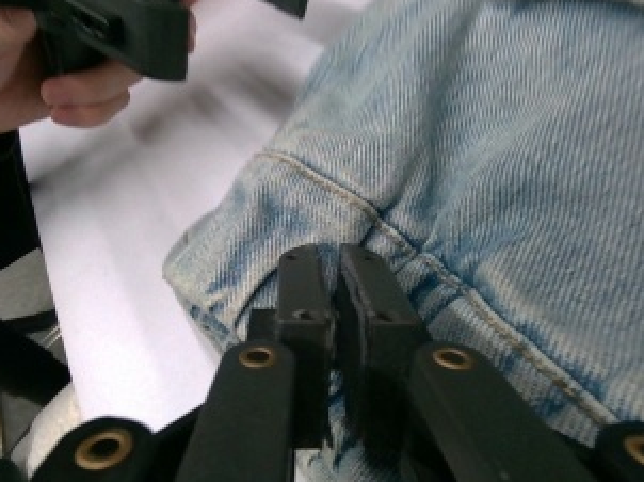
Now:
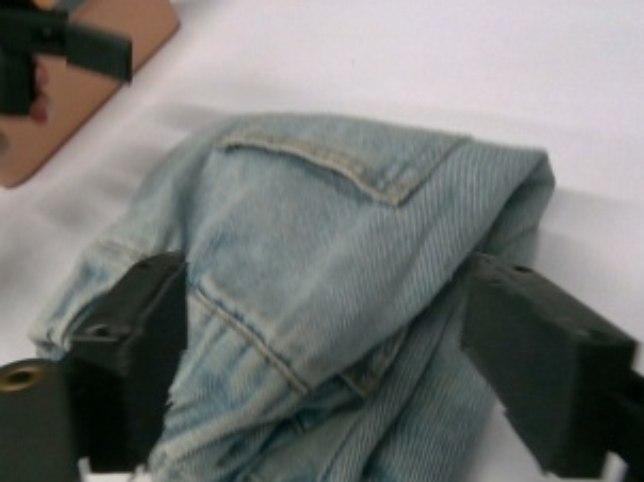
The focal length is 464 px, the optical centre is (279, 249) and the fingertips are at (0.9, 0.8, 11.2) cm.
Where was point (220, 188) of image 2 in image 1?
[503, 80]
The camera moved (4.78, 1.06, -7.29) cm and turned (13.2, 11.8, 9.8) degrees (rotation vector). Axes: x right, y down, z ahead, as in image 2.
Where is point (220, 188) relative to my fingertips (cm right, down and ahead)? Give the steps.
Same point in image 1: (503, 80)
Lens distortion: small
With the camera's turn undone = (503, 80) rotated by (-13.2, -11.8, -9.8) degrees = (366, 177)
Shift in x = 366 - 220 = 146 px
Pixels from centre = 366 - 279 = 87 px
Depth = (focal length * move right - pixels from centre * move ahead) / shift = (464 * 4.78 - 87 * (-7.29)) / 146 = (2217.92 - (-634.23)) / 146 = 2852.15 / 146 = 19.5 cm
Right of the camera = (x - centre x) * depth / focal length = (220 - 279) * 19.5 / 464 = -2.5 cm
Down from the camera = (y - centre y) * depth / focal length = (188 - 249) * 19.5 / 464 = -2.6 cm
From the fingertips = (right, down, depth) - fingertips = (-2.5, -2.6, 19.5) - (0.9, 0.8, 11.2) = (-3.4, -3.4, 8.3) cm
Is that point where the fingertips would close? no
